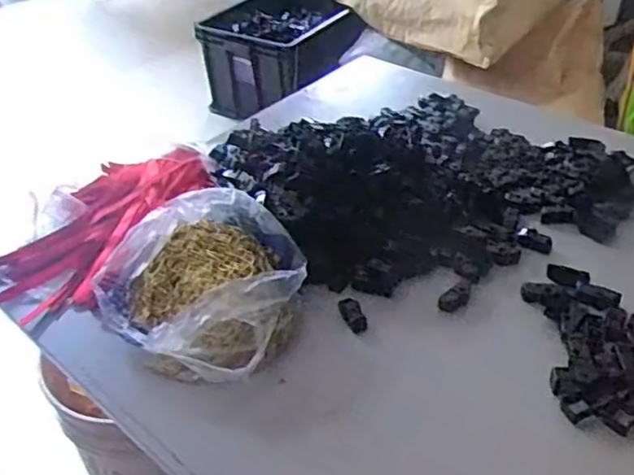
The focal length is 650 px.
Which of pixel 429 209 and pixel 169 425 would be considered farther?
pixel 429 209

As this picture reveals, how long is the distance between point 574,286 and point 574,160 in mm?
237

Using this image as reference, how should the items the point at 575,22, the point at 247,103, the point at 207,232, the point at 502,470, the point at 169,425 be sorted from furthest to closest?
1. the point at 247,103
2. the point at 575,22
3. the point at 207,232
4. the point at 169,425
5. the point at 502,470

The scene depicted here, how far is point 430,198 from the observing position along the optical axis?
794 mm

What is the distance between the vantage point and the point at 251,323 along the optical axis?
0.646m

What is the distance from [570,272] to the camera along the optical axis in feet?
2.365

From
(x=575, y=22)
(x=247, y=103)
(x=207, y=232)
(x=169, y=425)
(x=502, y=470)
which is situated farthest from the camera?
(x=247, y=103)

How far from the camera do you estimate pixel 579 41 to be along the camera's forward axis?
1837 millimetres

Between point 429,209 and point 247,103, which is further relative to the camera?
point 247,103

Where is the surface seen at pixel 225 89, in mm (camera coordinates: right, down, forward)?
(-282, -458, 2020)

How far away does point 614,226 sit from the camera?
0.789 m

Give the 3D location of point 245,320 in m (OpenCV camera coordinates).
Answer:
(-0.071, 0.082, 0.644)

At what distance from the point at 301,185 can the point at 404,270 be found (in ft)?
0.508

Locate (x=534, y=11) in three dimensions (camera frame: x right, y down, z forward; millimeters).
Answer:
(599, -623, 1800)

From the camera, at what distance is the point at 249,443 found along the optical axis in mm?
618

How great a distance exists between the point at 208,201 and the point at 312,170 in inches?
5.01

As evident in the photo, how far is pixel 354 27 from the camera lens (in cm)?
193.5

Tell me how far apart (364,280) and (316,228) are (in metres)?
0.077

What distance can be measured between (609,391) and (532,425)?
0.085 meters

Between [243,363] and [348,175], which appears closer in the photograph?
[243,363]

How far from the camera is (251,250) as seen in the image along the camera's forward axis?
0.708 metres

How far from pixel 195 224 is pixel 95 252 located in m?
0.169

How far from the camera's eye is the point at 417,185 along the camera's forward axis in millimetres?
801
